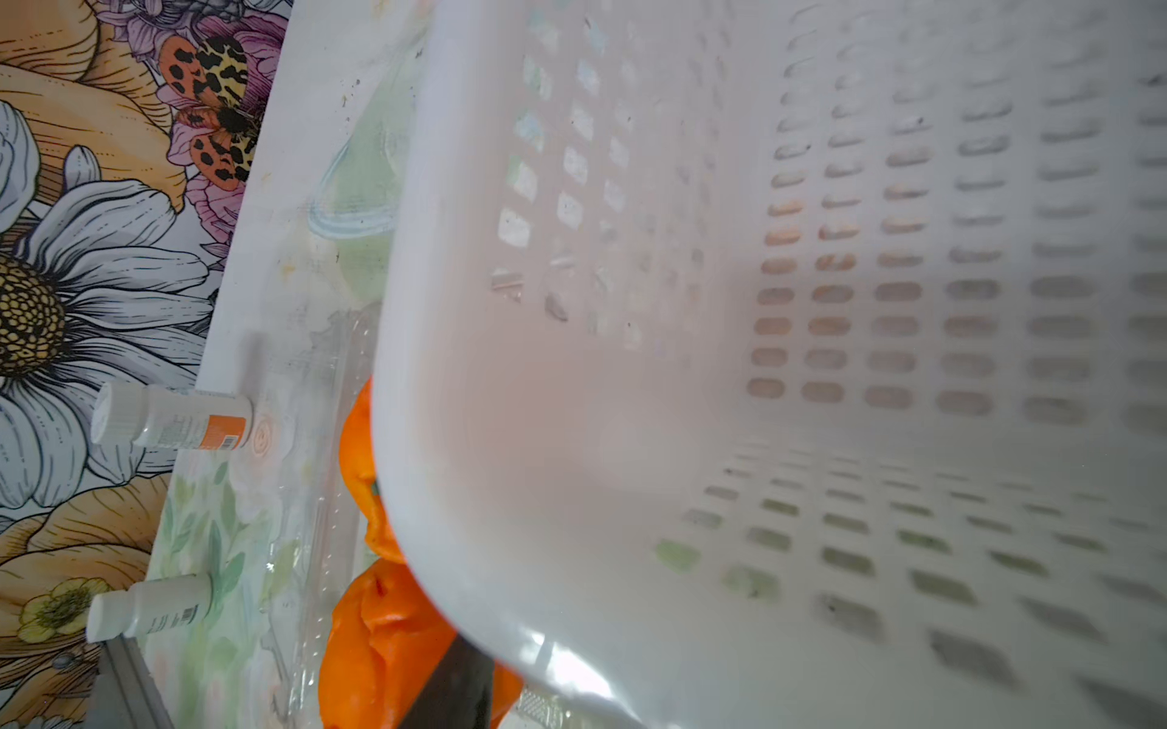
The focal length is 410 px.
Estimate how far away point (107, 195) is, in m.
0.396
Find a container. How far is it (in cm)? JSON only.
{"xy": [772, 375], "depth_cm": 13.2}
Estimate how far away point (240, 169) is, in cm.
47.1
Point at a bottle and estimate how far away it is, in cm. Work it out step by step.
Pixel: (155, 416)
Opposite edges: (169, 447), (173, 389)
Size in pixels = √((173 - 169)² + (447 - 389)²) = 58 px
Real size ≈ 3.9 cm
Depth = focal length · real size / size in pixels = 410 · 3.9 / 58 = 27.6 cm
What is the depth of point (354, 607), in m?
0.140
